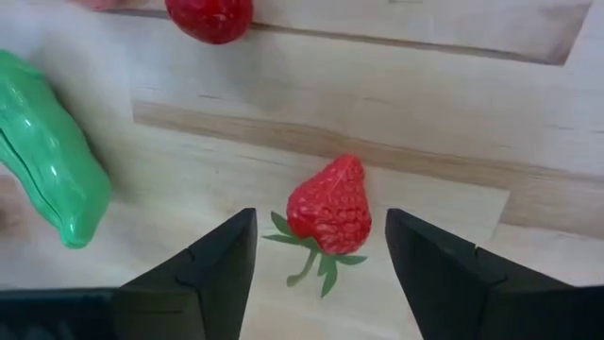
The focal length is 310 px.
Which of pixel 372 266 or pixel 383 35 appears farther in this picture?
pixel 372 266

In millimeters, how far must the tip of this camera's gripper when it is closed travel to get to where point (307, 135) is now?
35

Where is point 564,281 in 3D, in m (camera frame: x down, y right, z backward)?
(0.045, 0.106, -0.122)

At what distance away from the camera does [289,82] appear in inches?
4.53

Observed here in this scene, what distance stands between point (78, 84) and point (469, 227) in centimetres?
17.8

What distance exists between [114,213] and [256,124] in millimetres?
98

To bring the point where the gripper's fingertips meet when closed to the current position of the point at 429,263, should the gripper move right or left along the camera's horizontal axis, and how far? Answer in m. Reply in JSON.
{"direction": "right", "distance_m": 0.023}

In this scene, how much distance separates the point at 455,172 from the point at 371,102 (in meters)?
0.04

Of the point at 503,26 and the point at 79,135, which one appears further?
the point at 79,135

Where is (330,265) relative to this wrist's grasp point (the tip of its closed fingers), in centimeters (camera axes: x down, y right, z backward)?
(2.6, 0.3, -3.4)

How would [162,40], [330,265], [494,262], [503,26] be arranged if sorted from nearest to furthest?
[494,262]
[503,26]
[162,40]
[330,265]

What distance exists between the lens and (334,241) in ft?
0.34

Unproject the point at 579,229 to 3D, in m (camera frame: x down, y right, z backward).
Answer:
(0.022, 0.104, -0.114)

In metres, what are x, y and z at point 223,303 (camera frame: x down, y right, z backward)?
(0.030, -0.018, -0.070)

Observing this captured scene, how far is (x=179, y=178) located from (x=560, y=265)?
0.539ft

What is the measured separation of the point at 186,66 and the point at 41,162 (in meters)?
0.07

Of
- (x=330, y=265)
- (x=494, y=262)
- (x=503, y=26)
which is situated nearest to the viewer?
(x=494, y=262)

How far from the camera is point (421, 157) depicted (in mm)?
115

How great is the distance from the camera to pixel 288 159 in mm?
127

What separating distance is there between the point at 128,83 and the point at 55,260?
0.14m

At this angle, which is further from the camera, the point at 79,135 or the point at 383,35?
the point at 79,135

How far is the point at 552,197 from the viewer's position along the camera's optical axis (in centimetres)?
11.0

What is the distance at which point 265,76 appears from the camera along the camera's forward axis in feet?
0.38

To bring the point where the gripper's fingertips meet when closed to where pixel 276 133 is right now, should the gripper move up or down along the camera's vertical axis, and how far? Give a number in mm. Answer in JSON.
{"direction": "up", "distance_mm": 33}

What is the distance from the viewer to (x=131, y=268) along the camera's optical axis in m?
0.17

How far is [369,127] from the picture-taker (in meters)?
0.12

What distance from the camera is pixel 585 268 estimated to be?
118 millimetres
